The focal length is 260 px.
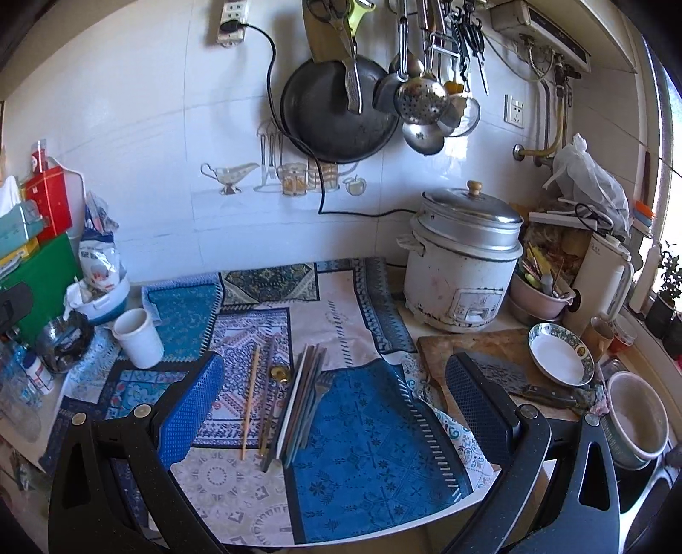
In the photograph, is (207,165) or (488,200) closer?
(488,200)

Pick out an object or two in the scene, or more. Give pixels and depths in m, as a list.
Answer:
- white cup [137,336]: 0.371 m
- patterned mat [361,447]: 0.323 m

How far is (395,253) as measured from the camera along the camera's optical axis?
2.230ft

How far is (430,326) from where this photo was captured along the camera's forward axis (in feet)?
1.834

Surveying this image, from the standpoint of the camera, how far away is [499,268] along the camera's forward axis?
424 mm

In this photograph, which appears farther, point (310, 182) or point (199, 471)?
point (310, 182)

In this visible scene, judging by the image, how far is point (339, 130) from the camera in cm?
44.3

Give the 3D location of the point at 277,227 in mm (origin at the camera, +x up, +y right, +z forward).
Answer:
(127, -131, 597)

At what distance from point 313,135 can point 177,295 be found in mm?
517

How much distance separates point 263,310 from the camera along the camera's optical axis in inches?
23.32

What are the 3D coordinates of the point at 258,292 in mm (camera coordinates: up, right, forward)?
(-27, -189, 650)

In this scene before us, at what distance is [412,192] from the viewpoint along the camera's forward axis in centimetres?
60.0

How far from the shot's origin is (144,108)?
0.381 m

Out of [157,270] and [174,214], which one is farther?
[157,270]

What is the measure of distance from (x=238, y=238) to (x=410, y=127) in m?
0.461

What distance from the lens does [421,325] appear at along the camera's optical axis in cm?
56.4

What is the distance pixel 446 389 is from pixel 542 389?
0.199 metres

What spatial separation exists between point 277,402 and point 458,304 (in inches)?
14.80
